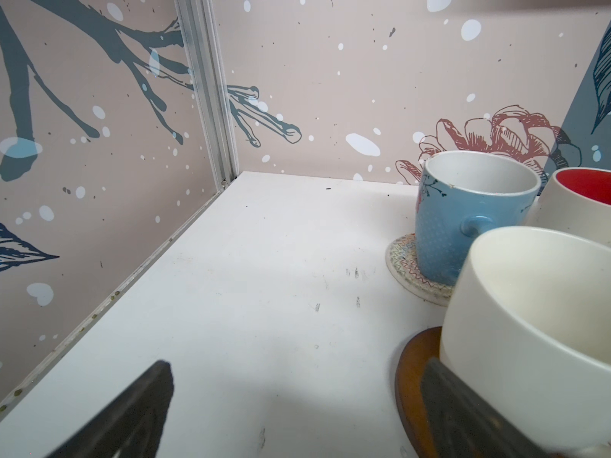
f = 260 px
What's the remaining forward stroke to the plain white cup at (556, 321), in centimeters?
4.4 centimeters
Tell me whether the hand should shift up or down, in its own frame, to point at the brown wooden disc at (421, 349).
down
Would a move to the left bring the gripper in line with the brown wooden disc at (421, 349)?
no
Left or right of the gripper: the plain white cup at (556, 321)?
right
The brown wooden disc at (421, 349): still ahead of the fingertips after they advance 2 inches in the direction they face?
yes
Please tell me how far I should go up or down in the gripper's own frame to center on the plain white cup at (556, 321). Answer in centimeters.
down: 2.4 centimeters
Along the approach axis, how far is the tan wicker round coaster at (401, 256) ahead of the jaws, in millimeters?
181 millimeters
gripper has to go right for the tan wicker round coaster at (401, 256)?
yes
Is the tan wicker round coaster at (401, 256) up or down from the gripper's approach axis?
down
